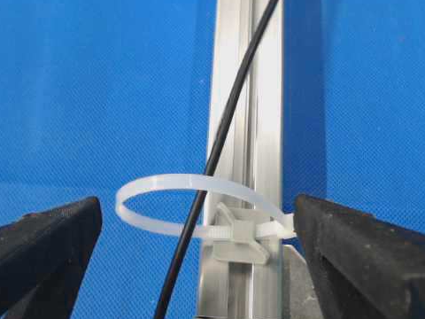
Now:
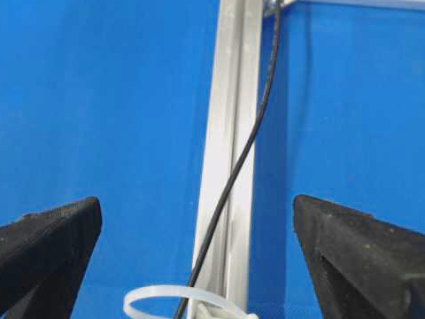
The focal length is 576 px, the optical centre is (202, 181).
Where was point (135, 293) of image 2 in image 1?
[132, 187]
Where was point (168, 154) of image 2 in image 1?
[170, 21]
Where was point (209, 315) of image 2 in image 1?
[233, 217]
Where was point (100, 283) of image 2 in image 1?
[90, 184]
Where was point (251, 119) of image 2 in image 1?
out of view
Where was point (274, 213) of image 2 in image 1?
[308, 89]
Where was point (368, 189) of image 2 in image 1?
out of view
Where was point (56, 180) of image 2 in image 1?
[28, 58]
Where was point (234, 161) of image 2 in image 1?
[256, 22]
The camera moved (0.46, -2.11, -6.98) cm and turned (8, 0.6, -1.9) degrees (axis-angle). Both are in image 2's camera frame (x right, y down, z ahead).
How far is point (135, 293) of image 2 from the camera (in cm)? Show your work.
Same point in image 1: (132, 187)
Lens distortion: small
Corrected for the turn = (132, 187) rotated by (-8, -0.6, 1.9) degrees = (124, 266)
Disparity in y = 266 - 293 = -27 px
Pixels from centre = 266 - 181 = 85 px
Depth = (focal length * move down - pixels from centre * move ahead) / disparity = (576 * (-2.11) - 85 * (-6.98)) / (-27) = (-1215.36 - (-593.3)) / (-27) = -622.06 / (-27) = 23.0 cm
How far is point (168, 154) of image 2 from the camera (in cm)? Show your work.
Same point in image 1: (170, 21)
Lens distortion: small
Corrected for the turn = (170, 21) rotated by (-8, -0.6, 1.9) degrees = (169, 104)
Disparity in y = 104 - 154 = -50 px
Pixels from centre = 104 - 181 = -77 px
Depth = (focal length * move down - pixels from centre * move ahead) / disparity = (576 * (-2.11) - (-77) * (-6.98)) / (-50) = (-1215.36 - 537.46) / (-50) = -1752.82 / (-50) = 35.1 cm
